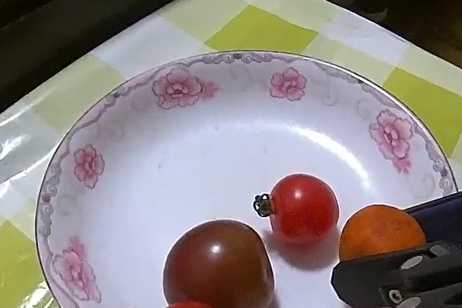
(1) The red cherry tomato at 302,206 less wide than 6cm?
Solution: Yep
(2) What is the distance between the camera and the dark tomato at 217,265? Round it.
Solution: Roughly 17cm
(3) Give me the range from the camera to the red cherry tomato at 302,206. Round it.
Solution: Roughly 20cm
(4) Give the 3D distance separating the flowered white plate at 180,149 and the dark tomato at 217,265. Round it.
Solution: Roughly 9cm
